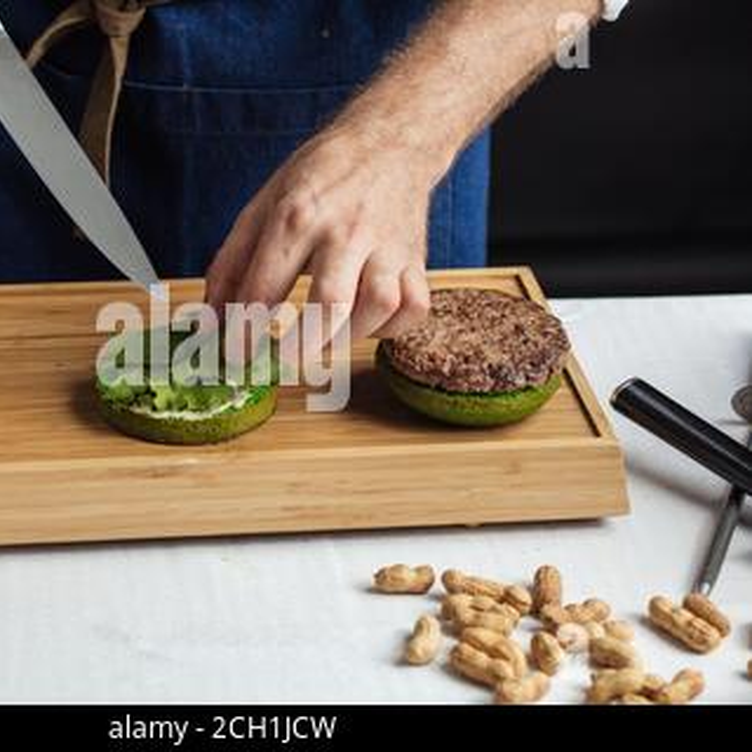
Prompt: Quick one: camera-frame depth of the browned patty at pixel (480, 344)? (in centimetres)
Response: 207.3 centimetres

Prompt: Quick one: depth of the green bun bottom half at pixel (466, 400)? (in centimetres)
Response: 203.3 centimetres

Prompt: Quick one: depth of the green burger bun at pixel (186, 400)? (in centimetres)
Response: 202.2 centimetres

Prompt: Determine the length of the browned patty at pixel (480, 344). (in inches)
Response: 4.3 inches

